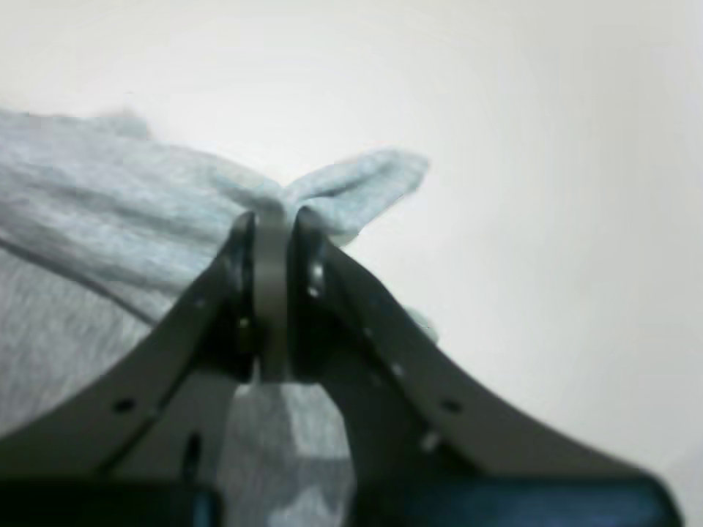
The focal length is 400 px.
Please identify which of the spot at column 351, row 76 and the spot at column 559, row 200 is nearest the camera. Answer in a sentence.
When the spot at column 351, row 76 and the spot at column 559, row 200 are compared by distance to the camera, the closer is the spot at column 351, row 76.

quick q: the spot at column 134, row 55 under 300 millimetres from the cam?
Yes.

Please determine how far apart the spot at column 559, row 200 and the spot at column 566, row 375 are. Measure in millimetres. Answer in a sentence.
A straight line from the spot at column 559, row 200 to the spot at column 566, row 375 would be 102 millimetres long.

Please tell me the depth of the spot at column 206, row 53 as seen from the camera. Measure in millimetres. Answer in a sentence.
The depth of the spot at column 206, row 53 is 194 millimetres.

